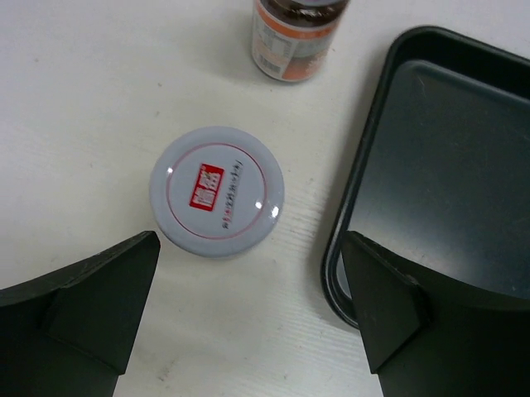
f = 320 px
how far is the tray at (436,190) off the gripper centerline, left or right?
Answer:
It comes to 14.5 cm right.
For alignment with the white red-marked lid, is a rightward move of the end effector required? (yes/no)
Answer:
no
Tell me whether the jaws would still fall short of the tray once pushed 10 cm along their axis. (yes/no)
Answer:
no
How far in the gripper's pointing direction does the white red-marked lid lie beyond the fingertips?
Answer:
I'd say 1.6 cm.
